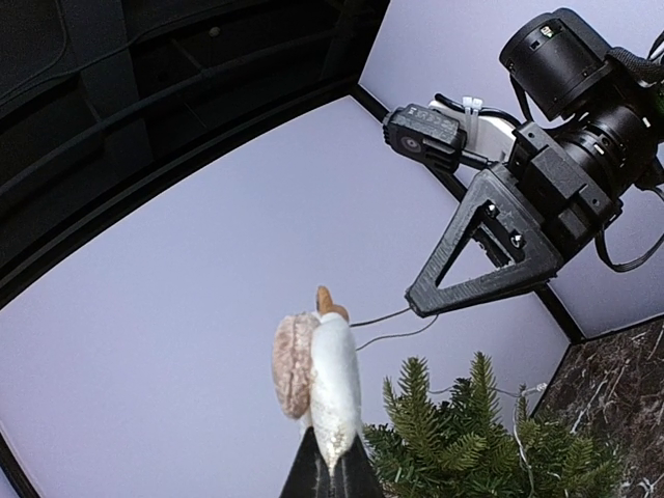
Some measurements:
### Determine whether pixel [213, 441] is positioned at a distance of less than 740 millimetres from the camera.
Yes

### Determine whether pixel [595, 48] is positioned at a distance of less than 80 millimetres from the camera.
No

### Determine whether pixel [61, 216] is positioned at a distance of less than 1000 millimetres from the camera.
No

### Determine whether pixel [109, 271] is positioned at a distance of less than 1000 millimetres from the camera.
Yes

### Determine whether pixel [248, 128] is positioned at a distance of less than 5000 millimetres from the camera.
Yes

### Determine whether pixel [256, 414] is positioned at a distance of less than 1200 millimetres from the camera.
Yes

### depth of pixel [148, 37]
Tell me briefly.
It's about 1721 millimetres away.

